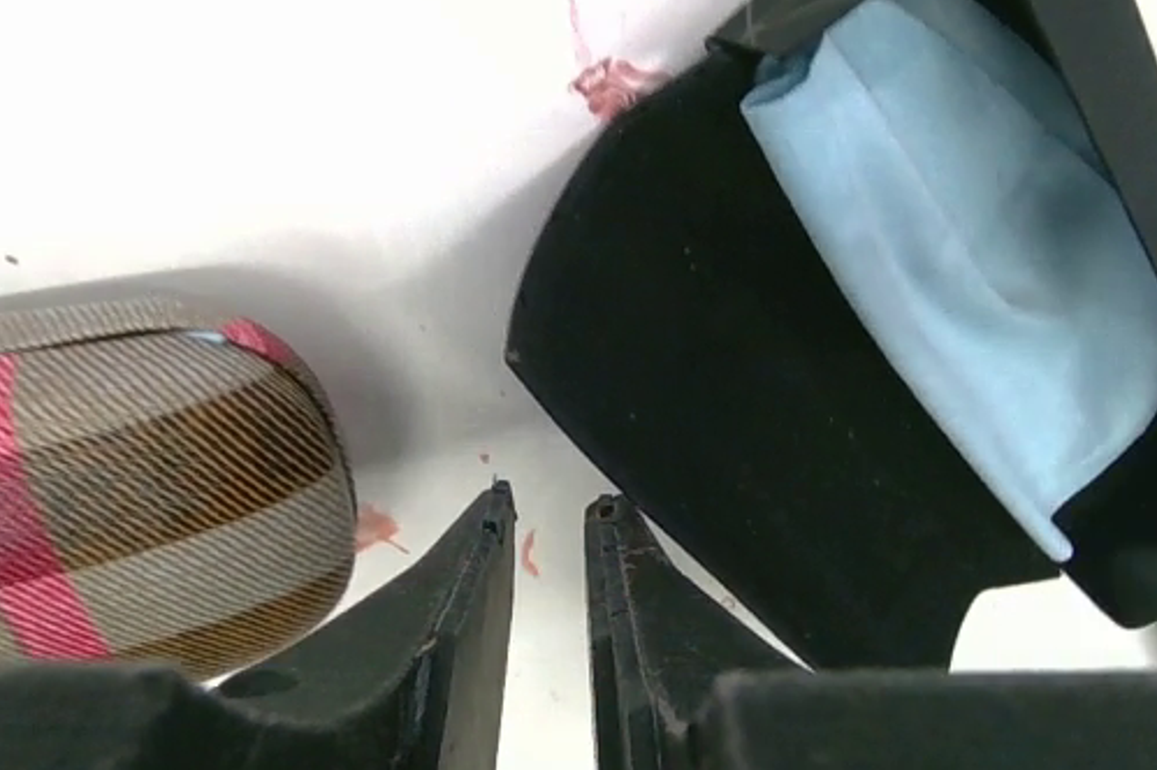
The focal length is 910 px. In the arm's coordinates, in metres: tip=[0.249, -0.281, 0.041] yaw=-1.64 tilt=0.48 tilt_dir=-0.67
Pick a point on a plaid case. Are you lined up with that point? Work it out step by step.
Plaid case: at (86, 481)
Where the gripper would land: (519, 433)
Error right in the picture: about -0.064 m
Error up in the picture: about 0.023 m, ignoring height (the point only appears below the landing spot because of the viewpoint)
Picture right, in the arm's axes = (cos(yaw), sin(yaw)) = (cos(-1.64), sin(-1.64)) = (-0.069, -0.998)
Picture up, in the arm's axes = (-sin(yaw), cos(yaw)) = (0.998, -0.069)
Move = error right * picture right + error up * picture up = -0.064 * (-0.069, -0.998) + 0.023 * (0.998, -0.069) = (0.027, 0.062) m
Goal = tip + move = (0.249, -0.281) + (0.027, 0.062) = (0.276, -0.219) m
Distance to move = sqrt(0.027^2 + 0.062^2) = 0.068 m
Lined up (within 0.02 m)? 0.068 >= 0.02, so no
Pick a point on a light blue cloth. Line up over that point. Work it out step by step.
Light blue cloth: at (926, 144)
Where the gripper would land: (519, 433)
Error right in the picture: about 0.070 m
Error up in the picture: about 0.053 m
Picture right, in the arm's axes = (cos(yaw), sin(yaw)) = (cos(-1.64), sin(-1.64)) = (-0.069, -0.998)
Picture up, in the arm's axes = (-sin(yaw), cos(yaw)) = (0.998, -0.069)
Move = error right * picture right + error up * picture up = 0.070 * (-0.069, -0.998) + 0.053 * (0.998, -0.069) = (0.048, -0.074) m
Goal = tip + move = (0.249, -0.281) + (0.048, -0.074) = (0.297, -0.355) m
Distance to move = sqrt(0.048^2 + (-0.074)^2) = 0.088 m
Lined up before the move (within 0.02 m)? 0.088 >= 0.02, so no
